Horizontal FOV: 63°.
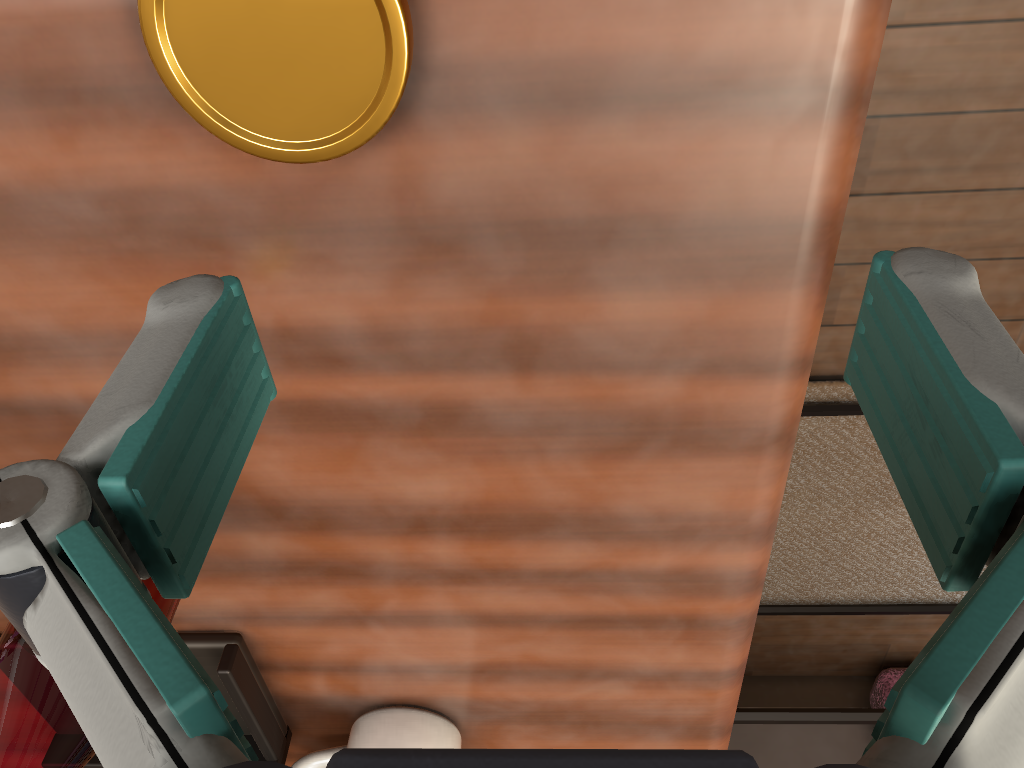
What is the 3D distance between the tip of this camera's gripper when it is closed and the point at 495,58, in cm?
14.7

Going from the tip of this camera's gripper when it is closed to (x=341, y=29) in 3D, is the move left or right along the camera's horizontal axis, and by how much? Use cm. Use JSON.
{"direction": "left", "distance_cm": 5.4}

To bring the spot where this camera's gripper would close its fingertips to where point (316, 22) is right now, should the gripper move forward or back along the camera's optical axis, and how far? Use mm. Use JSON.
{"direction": "forward", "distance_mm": 99}

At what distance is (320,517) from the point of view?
1.306 ft

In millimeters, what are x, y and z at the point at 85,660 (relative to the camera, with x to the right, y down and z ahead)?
(-44, 29, 87)

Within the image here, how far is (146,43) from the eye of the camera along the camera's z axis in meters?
0.239

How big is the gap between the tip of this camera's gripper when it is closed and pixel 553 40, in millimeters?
146

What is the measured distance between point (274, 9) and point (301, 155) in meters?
0.043

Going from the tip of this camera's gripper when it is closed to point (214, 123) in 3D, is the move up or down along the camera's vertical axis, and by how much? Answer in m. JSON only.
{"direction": "up", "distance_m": 0.069}

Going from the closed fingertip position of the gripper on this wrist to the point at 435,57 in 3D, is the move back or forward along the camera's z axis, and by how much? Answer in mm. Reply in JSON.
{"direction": "forward", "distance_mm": 117}

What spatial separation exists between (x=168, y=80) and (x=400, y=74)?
0.225 ft

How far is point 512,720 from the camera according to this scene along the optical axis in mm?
521

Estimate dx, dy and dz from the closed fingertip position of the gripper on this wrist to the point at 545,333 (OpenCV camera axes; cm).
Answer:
(0.7, -1.0, 18.5)

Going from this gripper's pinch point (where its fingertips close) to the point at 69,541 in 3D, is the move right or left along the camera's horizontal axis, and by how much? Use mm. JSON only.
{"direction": "left", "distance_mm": 55}

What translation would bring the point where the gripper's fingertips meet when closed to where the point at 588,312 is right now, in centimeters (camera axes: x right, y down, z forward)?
(2.2, -1.7, 17.8)

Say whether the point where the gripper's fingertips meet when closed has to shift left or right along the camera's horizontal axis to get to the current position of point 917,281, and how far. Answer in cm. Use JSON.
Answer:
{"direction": "right", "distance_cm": 5.0}

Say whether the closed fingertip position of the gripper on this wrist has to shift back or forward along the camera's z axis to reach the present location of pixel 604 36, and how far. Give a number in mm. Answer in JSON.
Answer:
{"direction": "forward", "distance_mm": 111}

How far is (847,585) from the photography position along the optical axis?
194.6 centimetres

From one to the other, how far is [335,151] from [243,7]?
4.6cm

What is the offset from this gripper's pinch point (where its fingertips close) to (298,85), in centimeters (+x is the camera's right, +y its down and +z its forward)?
(-6.9, -7.8, 11.1)
